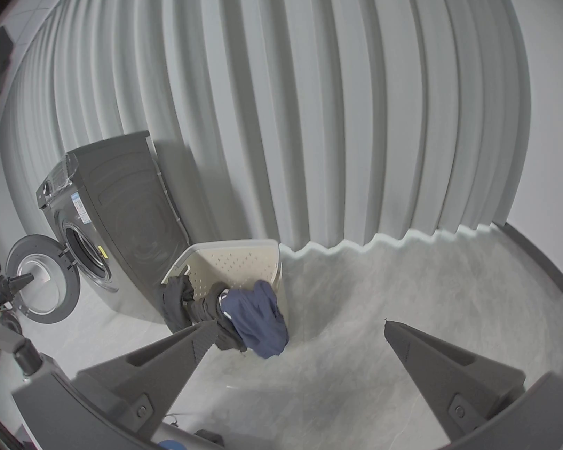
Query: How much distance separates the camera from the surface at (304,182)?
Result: 91.3 centimetres.
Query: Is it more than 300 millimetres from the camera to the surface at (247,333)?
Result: Yes.
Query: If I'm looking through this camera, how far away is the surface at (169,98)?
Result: 74.4 centimetres.
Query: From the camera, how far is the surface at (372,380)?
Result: 42.8 centimetres.
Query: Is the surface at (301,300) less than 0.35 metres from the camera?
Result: No.
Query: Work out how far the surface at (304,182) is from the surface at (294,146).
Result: 19.3 centimetres.
